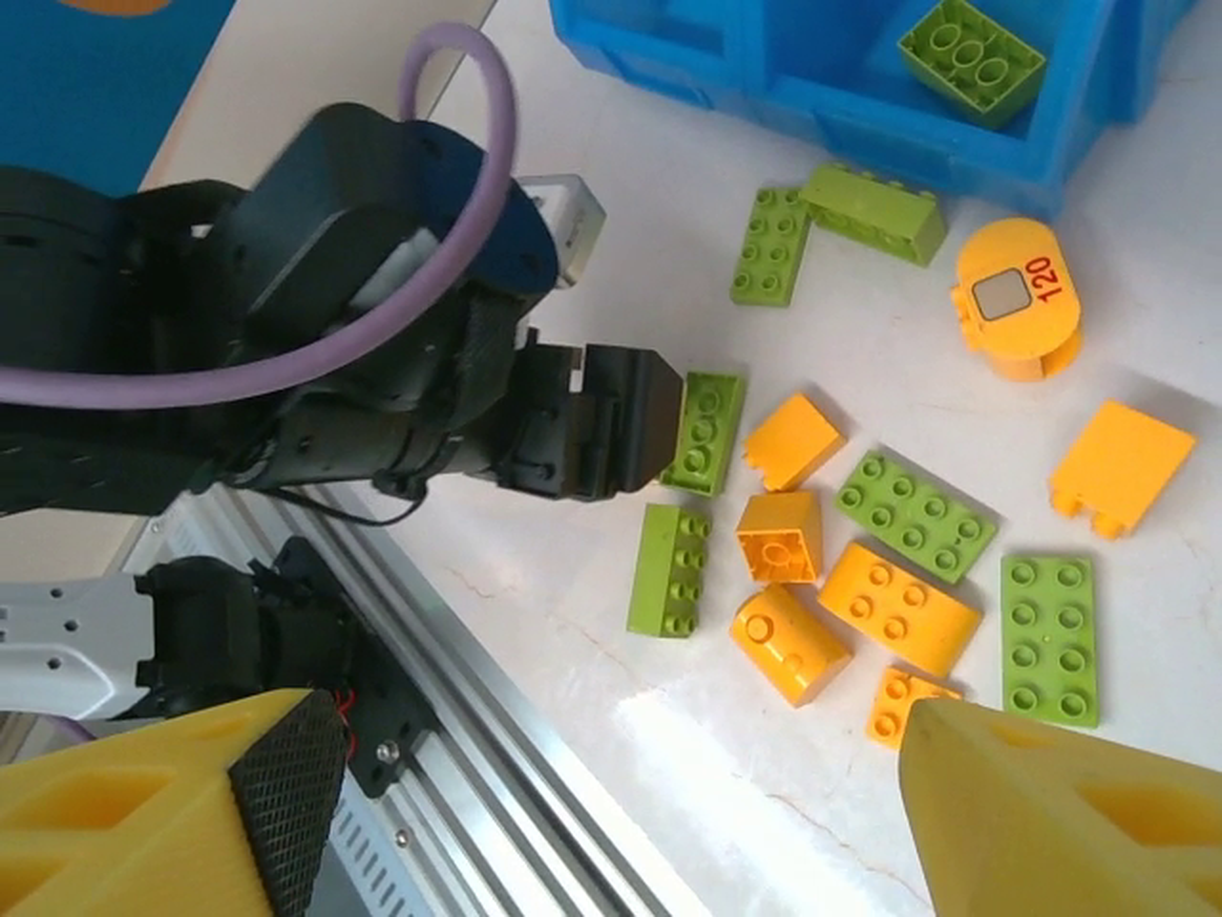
<question>In a frame centered on the orange block near (791, 648) with image x pointing right, is the x coordinate of the green brick near (1051, 682) positive or negative?</question>
<answer>positive</answer>
<question>If a scanner moves across this frame left to right, which of the orange block near (791, 648) or the green brick near (1051, 682) gets scanned earlier?</question>
<answer>the orange block</answer>
